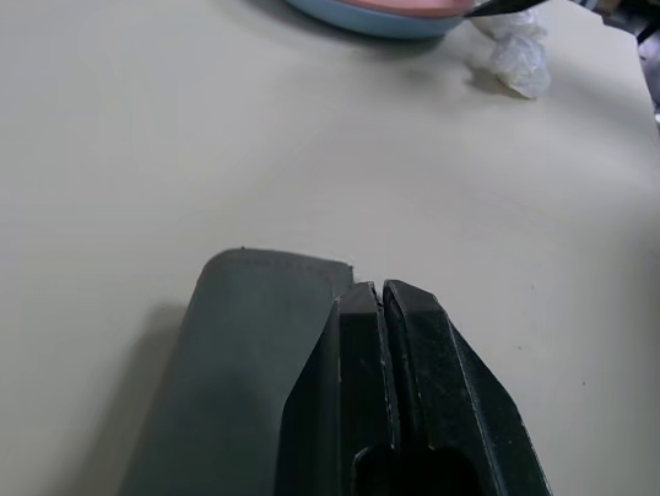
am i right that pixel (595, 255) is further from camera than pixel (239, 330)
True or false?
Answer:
True.
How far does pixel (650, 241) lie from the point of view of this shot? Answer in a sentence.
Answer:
Its depth is about 10.7 in.
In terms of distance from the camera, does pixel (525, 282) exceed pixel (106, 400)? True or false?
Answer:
True.
